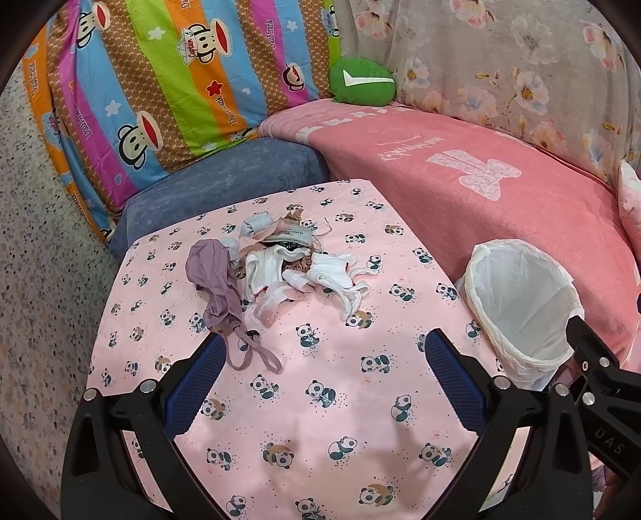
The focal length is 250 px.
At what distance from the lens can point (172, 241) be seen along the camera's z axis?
49.2cm

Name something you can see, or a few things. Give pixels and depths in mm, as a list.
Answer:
- white bag [521,308]: 397 mm
- blue seat [224,176]: 726 mm
- green cushion [361,82]: 990 mm

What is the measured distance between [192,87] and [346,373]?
3.328 feet

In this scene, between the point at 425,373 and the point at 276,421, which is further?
the point at 425,373

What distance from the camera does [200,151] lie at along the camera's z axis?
85.4 cm

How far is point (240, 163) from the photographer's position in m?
0.798

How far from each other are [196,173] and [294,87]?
0.603 meters

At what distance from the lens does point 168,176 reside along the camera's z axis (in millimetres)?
809

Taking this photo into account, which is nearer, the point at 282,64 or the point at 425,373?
the point at 425,373

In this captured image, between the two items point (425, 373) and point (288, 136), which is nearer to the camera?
point (425, 373)

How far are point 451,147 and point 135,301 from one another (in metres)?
0.894

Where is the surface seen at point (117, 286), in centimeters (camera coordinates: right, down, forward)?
(-47.9, 5.5, 41.4)

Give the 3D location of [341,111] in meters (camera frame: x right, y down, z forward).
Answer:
(0.069, -0.664, 0.939)

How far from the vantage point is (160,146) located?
709mm

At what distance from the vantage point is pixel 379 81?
3.242 feet

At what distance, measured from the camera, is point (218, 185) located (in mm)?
676

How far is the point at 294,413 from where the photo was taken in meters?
0.239

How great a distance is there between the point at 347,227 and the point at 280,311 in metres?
0.205
